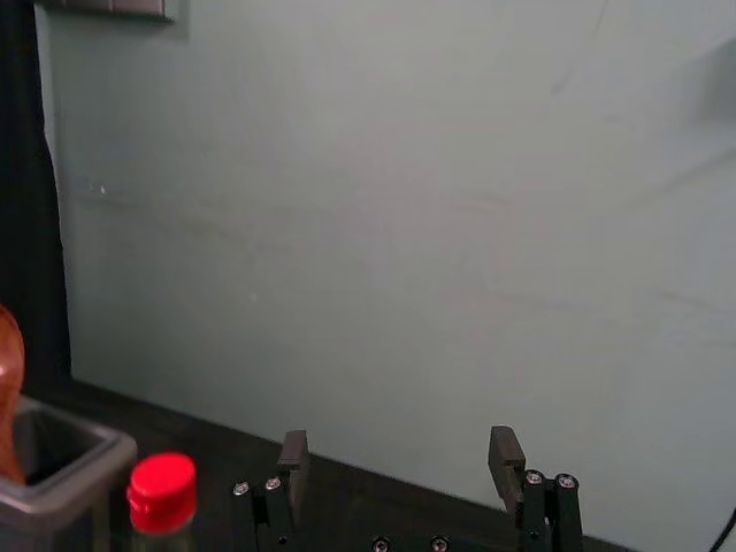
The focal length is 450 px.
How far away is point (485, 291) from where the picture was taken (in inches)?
28.11

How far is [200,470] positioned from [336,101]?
53.5 cm

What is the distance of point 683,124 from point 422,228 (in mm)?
374

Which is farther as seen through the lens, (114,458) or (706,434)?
(706,434)

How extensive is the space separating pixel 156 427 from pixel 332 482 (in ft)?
0.685

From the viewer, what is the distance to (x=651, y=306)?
0.664 metres

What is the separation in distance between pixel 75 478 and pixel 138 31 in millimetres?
756

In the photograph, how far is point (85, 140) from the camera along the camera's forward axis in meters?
0.814

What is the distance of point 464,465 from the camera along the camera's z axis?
0.804 m

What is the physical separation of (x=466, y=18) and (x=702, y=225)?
0.433 metres

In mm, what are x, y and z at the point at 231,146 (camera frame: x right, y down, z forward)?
(-224, -217, 749)

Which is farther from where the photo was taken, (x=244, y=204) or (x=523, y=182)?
(x=244, y=204)

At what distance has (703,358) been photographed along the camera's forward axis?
66.6 centimetres

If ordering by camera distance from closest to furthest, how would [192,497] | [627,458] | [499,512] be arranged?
[192,497] → [499,512] → [627,458]

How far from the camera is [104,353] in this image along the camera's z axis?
93.3cm

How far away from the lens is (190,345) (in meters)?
0.874

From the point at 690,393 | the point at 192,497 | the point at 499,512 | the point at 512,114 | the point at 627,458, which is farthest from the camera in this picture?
the point at 627,458

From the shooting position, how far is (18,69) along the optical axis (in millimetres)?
751

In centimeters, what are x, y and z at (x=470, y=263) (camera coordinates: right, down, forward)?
(16.2, -2.1, 70.9)

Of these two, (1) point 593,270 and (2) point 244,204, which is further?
(2) point 244,204

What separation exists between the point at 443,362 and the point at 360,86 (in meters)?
0.459

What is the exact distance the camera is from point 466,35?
624 mm

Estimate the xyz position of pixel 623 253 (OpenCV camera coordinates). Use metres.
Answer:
(0.373, -0.034, 0.653)
